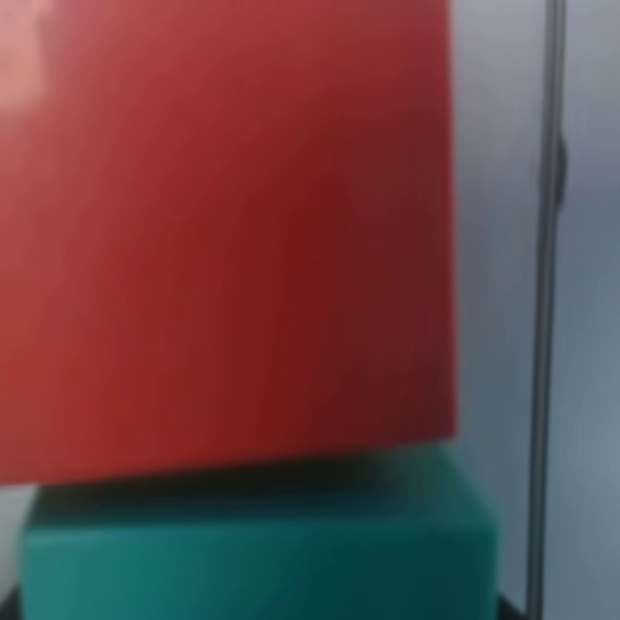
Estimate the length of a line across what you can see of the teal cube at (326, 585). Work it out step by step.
Real size ≈ 4.5 cm
Edge pixels: (20, 585), (496, 585)
Apparent size = 496 - 20 = 476 px
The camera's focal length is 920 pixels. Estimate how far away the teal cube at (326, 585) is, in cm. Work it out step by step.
Depth = focal length · real size / apparent size = 920 · 4.5 / 476 = 8.7 cm
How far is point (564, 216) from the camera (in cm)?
10.9
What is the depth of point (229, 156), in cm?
7.5
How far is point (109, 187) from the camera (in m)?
0.075
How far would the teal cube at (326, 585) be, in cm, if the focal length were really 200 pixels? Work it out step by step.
Depth = focal length · real size / apparent size = 200 · 4.5 / 476 = 1.9 cm
